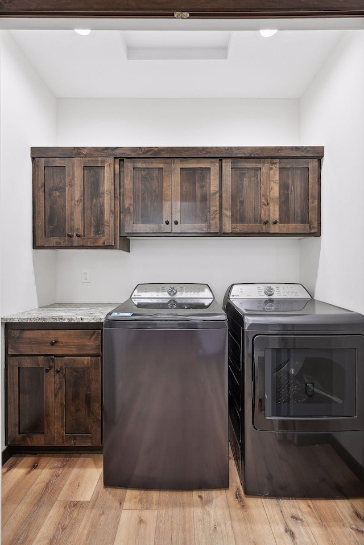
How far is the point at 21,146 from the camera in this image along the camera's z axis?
2328 mm

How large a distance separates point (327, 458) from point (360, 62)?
2147mm

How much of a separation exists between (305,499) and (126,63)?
289 centimetres

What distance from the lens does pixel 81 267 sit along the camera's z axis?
9.39 feet

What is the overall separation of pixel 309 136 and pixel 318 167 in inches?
13.4

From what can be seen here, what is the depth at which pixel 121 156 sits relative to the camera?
2.47 metres

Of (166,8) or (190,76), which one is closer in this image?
(166,8)

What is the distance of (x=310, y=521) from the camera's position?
1.64m

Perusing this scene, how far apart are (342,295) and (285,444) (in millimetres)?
930

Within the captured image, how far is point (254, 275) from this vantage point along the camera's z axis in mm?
2836

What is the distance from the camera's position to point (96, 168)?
8.14 ft

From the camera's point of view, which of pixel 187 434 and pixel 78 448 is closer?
pixel 187 434

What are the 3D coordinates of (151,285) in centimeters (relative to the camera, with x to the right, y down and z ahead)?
(-23, 10, 262)

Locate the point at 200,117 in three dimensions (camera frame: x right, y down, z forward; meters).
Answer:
(0.15, -1.28, 2.83)

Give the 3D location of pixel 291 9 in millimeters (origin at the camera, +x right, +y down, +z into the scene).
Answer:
(395, -950, 1240)

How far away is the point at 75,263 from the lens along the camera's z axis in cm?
286

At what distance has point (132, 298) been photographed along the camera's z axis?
252 cm

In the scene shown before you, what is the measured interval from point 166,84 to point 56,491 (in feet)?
9.22

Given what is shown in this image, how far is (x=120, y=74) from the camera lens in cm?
250

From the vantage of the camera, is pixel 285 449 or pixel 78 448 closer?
pixel 285 449

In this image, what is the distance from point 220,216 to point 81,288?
4.27ft

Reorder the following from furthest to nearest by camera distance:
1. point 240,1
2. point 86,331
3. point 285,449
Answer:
point 86,331, point 285,449, point 240,1

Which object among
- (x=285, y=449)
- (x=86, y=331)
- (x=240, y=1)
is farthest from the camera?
(x=86, y=331)
